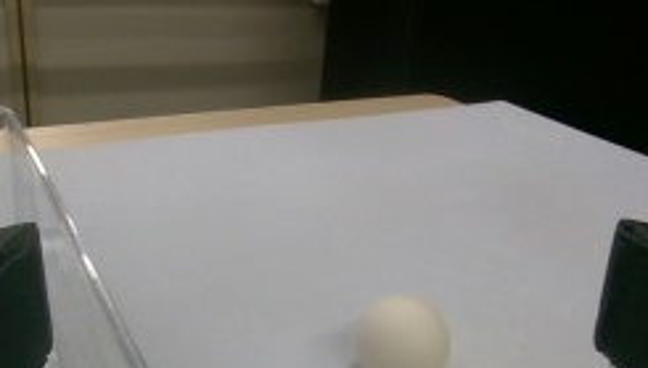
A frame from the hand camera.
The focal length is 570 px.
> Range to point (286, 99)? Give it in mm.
1872mm
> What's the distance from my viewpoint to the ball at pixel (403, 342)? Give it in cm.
22.6cm
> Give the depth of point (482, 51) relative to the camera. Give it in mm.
1271mm
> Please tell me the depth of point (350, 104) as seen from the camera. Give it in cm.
67.9cm
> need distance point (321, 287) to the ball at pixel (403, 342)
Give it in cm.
8.3cm
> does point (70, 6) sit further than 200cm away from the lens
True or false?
False
